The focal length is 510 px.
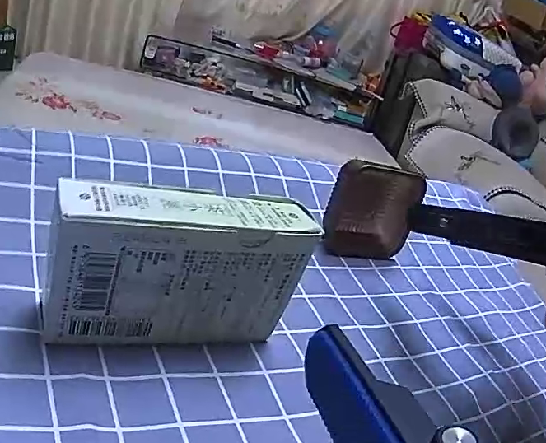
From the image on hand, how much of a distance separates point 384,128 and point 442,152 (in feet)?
2.063

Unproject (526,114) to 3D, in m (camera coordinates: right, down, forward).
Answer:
(1.248, -0.470, 2.173)

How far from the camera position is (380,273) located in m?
0.362

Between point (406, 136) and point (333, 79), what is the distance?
0.509m

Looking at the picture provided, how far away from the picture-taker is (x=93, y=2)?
239.5cm

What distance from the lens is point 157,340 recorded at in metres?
0.227

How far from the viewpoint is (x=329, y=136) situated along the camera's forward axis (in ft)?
7.680

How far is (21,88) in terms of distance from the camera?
69.02 inches

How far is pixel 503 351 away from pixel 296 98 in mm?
2263

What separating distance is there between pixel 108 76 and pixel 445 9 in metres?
2.004

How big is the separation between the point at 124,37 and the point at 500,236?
2.650m

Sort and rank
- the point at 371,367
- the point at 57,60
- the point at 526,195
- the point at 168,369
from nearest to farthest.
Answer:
the point at 168,369 → the point at 371,367 → the point at 526,195 → the point at 57,60

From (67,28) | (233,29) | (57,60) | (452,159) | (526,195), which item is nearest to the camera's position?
(526,195)

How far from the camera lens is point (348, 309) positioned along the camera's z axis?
31.2 cm

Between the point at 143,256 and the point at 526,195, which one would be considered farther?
the point at 526,195

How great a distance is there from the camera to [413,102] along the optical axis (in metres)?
2.302

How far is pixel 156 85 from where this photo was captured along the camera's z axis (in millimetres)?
2247

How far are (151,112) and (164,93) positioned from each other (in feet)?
0.976

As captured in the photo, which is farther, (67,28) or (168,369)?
(67,28)

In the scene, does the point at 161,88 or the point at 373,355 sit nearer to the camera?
the point at 373,355

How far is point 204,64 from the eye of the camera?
2.441 meters

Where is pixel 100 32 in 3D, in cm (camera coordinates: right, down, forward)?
(-89.1, -102.9, 248.3)

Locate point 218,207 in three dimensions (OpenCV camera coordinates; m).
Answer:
(-0.023, -0.006, 0.215)
